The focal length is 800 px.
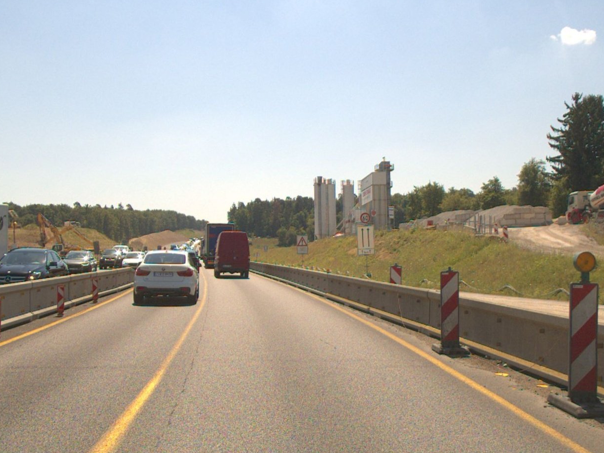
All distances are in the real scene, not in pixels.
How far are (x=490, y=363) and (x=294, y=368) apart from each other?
8.99ft

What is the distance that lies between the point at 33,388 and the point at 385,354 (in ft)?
17.3

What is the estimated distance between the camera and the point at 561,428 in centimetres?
700

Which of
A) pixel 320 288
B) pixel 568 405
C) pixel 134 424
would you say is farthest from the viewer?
pixel 320 288

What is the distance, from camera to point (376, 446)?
6315mm

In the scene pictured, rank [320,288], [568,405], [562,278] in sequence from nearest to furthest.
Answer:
1. [568,405]
2. [320,288]
3. [562,278]

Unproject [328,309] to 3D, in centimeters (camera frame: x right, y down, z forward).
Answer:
(69, 208, 2092)

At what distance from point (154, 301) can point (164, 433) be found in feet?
58.6

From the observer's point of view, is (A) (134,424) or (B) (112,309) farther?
(B) (112,309)

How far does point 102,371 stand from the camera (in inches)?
404

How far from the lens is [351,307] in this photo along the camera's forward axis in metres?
22.2

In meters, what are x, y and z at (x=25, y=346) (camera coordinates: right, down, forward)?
(-4.40, 1.82, 12.60)

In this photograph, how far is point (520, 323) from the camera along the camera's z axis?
10.8 metres

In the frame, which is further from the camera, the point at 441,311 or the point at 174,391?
the point at 441,311

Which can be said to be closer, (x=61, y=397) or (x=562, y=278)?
(x=61, y=397)

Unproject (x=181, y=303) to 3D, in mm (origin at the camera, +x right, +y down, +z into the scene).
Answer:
(-3544, 2159, 23438)

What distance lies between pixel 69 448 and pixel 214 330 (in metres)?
9.45

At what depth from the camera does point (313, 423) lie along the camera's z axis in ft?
23.6

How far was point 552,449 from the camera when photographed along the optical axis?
247 inches

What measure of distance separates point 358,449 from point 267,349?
6.50 meters

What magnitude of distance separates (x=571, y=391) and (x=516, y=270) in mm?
32304

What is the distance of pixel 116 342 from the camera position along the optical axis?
13.5 metres

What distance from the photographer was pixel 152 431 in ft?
22.5
